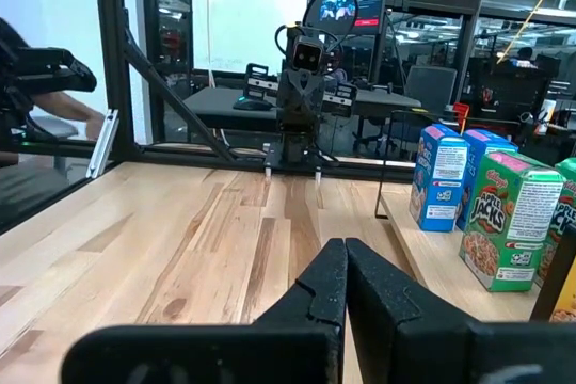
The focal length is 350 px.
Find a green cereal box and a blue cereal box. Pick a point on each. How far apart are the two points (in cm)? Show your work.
Green cereal box: pixel (517, 190), depth ≈ 30.2 cm
Blue cereal box: pixel (444, 148), depth ≈ 41.4 cm
Gap across the image ≈ 5.5 cm
Depth gap = 41.4 − 30.2 = 11.2 cm
Straight-line distance = √(gap across the image² + depth gap²) = √(5.5² + 11.2²) = 12.5 cm
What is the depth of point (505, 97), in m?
2.301
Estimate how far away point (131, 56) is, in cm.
65.9
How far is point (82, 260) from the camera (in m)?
0.400
